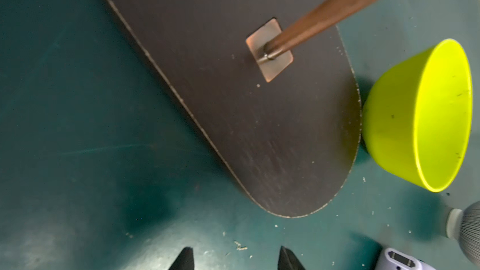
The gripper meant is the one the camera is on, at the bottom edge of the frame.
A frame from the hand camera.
Give me the fingertip distance to the yellow-green bowl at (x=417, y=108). 0.152 m, roughly.
